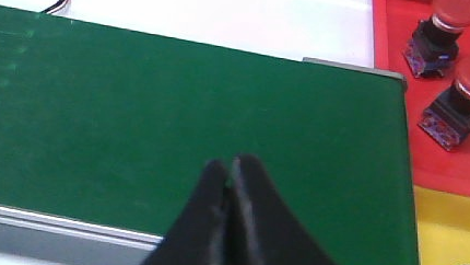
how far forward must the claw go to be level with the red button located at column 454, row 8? 326 millimeters
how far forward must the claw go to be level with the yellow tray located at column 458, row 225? 226 millimeters
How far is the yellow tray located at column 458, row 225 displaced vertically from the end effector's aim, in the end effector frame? 182 millimeters down
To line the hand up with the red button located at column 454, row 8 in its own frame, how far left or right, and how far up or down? 177 millimeters right and 49 millimeters down
